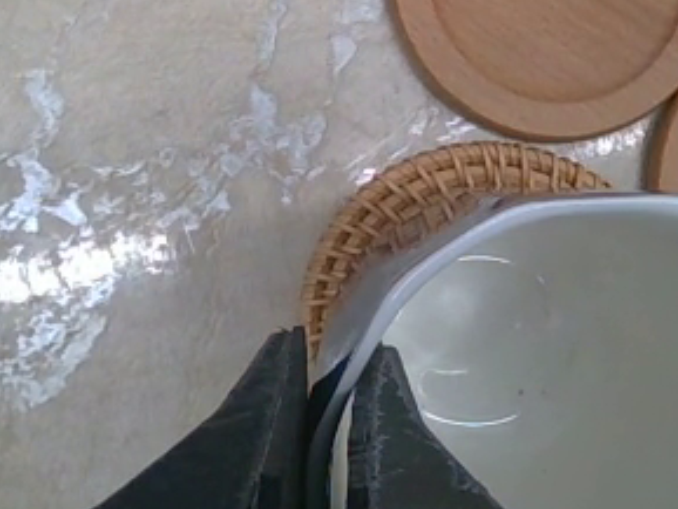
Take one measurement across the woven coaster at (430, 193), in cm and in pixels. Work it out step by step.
Real span: about 7.3 cm
Edge pixels: (303, 290), (544, 150)
Apparent span = sqrt((544 - 303)^2 + (290 - 150)^2) = 279 px
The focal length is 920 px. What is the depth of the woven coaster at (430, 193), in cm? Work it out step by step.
Depth = focal length * real span / apparent span = 920 * 7.3 / 279 = 24.1 cm
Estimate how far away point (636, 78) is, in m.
0.24
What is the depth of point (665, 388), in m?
0.16
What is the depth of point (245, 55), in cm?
23.9
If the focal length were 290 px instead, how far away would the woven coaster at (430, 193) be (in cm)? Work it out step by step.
Depth = focal length * real span / apparent span = 290 * 7.3 / 279 = 7.6 cm
